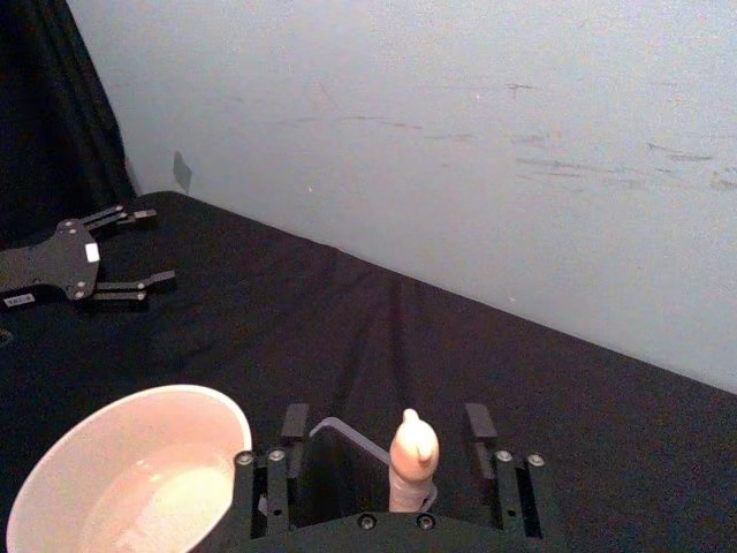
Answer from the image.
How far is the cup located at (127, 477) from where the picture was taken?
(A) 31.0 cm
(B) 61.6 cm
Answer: (A) 31.0 cm
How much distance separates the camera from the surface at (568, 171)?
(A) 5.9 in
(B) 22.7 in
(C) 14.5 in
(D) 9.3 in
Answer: (C) 14.5 in
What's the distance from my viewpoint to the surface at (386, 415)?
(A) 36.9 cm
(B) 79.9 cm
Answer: (A) 36.9 cm
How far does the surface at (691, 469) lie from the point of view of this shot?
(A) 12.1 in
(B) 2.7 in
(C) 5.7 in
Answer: (A) 12.1 in
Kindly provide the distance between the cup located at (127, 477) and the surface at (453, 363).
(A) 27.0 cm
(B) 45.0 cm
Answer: (A) 27.0 cm
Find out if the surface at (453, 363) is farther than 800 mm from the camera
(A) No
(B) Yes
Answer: (A) No
